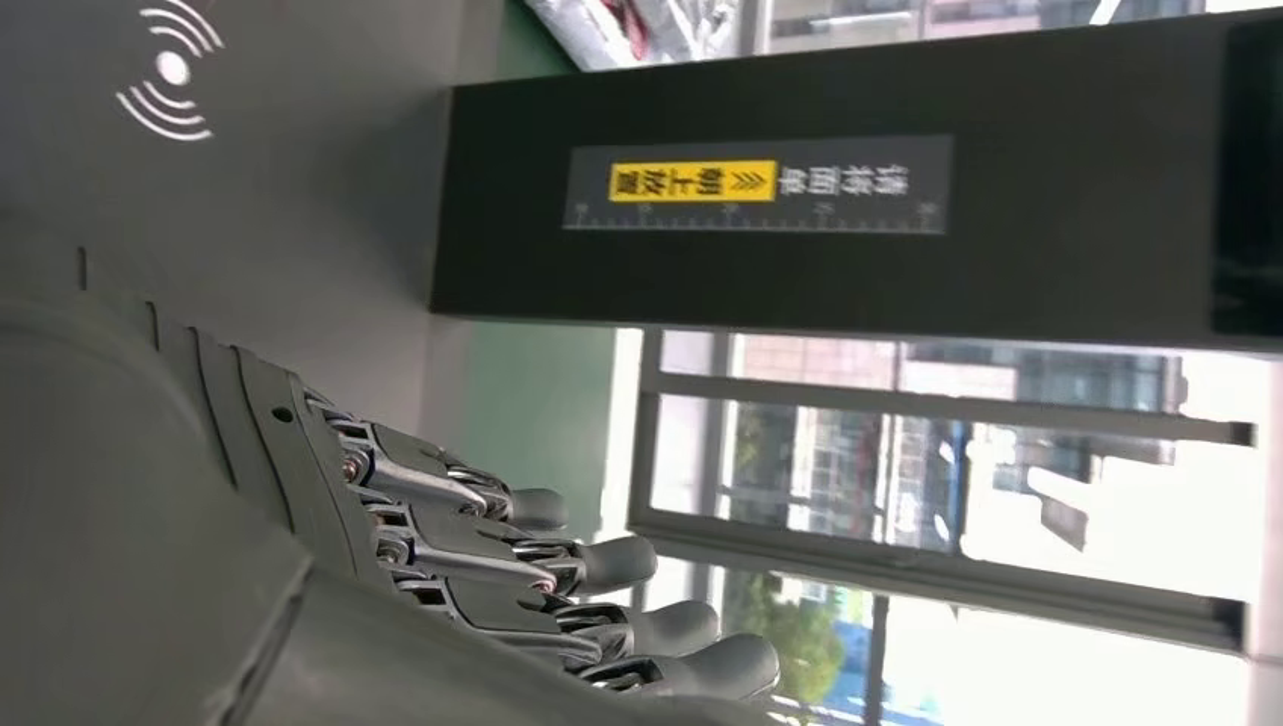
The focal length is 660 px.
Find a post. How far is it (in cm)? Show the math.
Location: (846, 197)
Edge pixels: (856, 49), (856, 333)
Apparent span = 333 − 49 = 284 px
Real span ≈ 14.5 cm
Depth = focal length × real span ÷ apparent span = 660 × 14.5 ÷ 284 = 33.7 cm
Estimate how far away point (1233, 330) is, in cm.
26.5
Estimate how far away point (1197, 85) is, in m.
0.275
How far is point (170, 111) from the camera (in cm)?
26.3
